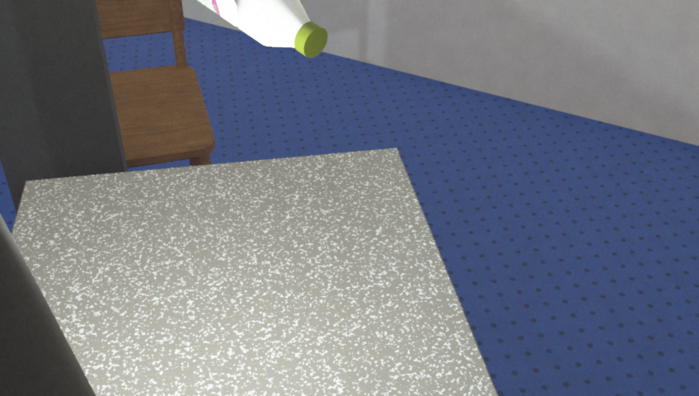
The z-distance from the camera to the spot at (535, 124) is 2.71 metres.
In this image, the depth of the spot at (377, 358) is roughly 0.87 metres.
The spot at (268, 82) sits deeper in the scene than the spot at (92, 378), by 2.09 metres.
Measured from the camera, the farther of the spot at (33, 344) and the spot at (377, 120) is the spot at (377, 120).
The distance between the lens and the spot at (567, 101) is 2.75 metres.
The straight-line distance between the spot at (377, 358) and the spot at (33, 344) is 0.69 metres.
